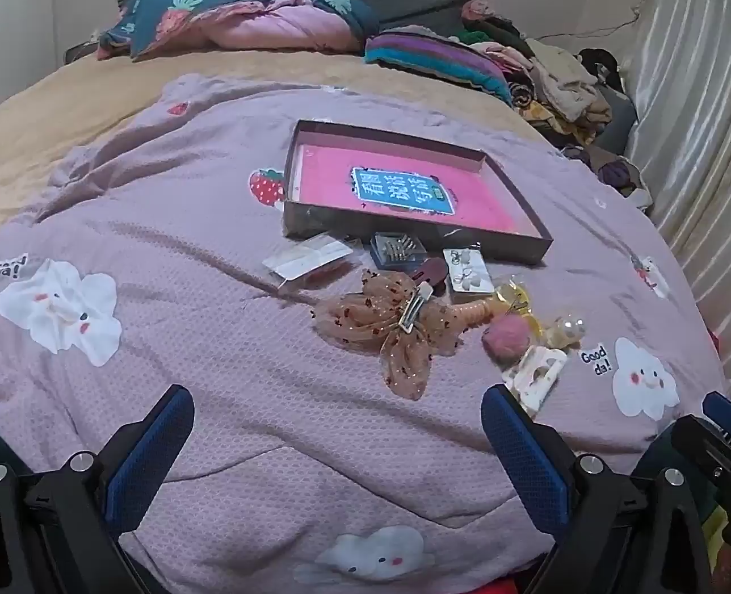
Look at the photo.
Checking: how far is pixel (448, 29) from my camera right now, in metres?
1.628 metres
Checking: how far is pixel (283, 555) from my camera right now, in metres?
0.165 metres
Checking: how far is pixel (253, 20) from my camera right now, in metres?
0.943 metres
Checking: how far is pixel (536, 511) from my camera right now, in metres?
0.069 metres
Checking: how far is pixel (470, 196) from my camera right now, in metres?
0.461 metres
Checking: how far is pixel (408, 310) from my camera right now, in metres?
0.246 metres
